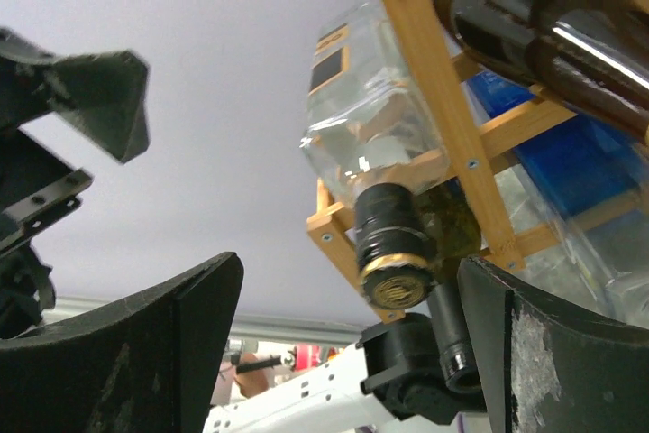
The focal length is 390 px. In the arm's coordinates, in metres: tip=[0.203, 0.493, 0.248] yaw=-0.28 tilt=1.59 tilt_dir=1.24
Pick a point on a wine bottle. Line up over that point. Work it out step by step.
Wine bottle: at (587, 47)
Where the gripper would land: (358, 265)
Gap right in the image ≈ 0.079 m
Gap up in the image ≈ 0.070 m
Image right, in the arm's axes = (cos(yaw), sin(yaw)) = (cos(-0.28), sin(-0.28)) = (0.961, -0.276)
Image up, in the arm's axes = (-sin(yaw), cos(yaw)) = (0.276, 0.961)
Move = gap right × image right + gap up × image up = 0.079 × (0.961, -0.276) + 0.070 × (0.276, 0.961) = (0.095, 0.045) m
Target = tip + move = (0.203, 0.493) + (0.095, 0.045) = (0.298, 0.538) m
Distance to move = √(0.095² + 0.045²) = 0.105 m
Lined up already (within 0.02 m)? 0.105 ≥ 0.02, so no
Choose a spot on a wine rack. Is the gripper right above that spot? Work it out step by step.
Wine rack: at (478, 146)
Where the gripper would land: (358, 265)
Gap right in the image ≈ 0.005 m
Gap up in the image ≈ 0.095 m
Image right, in the arm's axes = (cos(yaw), sin(yaw)) = (cos(-0.28), sin(-0.28)) = (0.961, -0.276)
Image up, in the arm's axes = (-sin(yaw), cos(yaw)) = (0.276, 0.961)
Move = gap right × image right + gap up × image up = 0.005 × (0.961, -0.276) + 0.095 × (0.276, 0.961) = (0.031, 0.090) m
Target = tip + move = (0.203, 0.493) + (0.031, 0.090) = (0.234, 0.583) m
Distance to move = √(0.031² + 0.090²) = 0.095 m
Lined up (within 0.02 m)? 0.095 ≥ 0.02, so no
